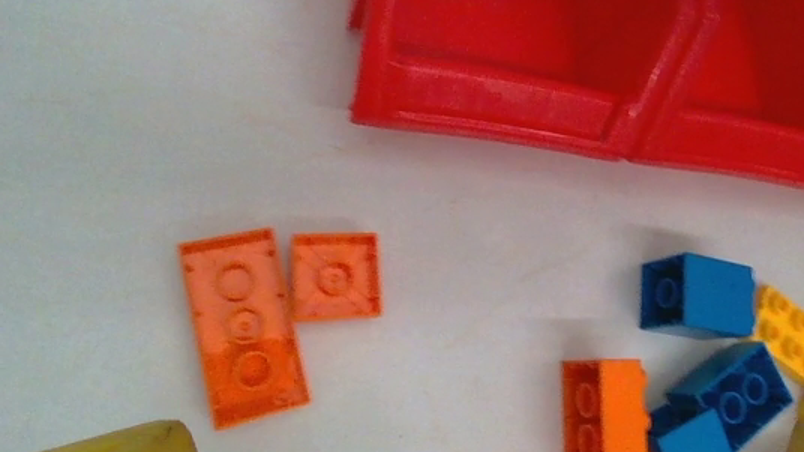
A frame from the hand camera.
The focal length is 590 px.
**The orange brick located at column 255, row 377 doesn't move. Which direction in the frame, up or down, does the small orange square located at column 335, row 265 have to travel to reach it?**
down

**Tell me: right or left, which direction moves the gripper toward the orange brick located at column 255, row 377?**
left

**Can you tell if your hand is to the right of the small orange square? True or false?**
true

